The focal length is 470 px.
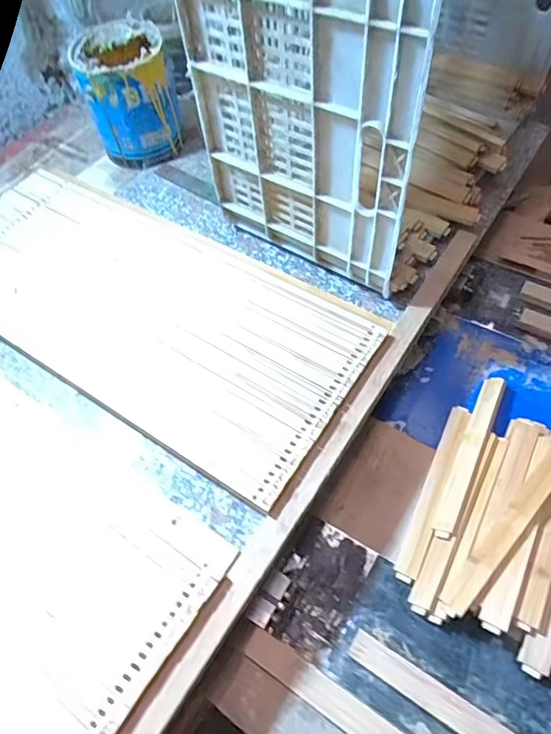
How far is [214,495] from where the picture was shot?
0.551m

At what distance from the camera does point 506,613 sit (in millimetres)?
517

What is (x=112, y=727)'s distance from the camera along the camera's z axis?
16.52 inches

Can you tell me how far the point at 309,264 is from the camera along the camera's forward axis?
28.47 inches

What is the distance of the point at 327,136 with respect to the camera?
521mm

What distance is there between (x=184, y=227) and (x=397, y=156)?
39.9cm

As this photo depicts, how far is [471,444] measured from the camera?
642 mm

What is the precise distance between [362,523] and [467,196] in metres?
0.513

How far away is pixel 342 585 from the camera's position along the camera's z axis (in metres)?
0.577

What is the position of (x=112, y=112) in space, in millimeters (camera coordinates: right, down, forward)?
(-266, -417, 775)

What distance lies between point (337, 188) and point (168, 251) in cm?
29.2

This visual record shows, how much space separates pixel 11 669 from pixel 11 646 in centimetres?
1.9

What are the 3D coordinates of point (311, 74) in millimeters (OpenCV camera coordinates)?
(36, -294, 477)

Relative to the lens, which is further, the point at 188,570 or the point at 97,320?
the point at 97,320

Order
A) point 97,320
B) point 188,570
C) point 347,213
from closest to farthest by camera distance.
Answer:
point 188,570 < point 347,213 < point 97,320

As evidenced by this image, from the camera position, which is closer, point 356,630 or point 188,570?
point 188,570

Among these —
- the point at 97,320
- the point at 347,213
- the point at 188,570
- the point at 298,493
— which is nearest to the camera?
the point at 188,570

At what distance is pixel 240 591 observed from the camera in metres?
0.484

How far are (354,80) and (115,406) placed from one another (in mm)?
446

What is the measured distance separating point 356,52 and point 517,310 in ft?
1.675

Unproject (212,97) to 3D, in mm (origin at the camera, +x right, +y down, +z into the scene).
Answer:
(-78, -334, 588)

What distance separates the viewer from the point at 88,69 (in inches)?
28.81

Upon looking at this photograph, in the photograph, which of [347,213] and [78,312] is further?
[78,312]
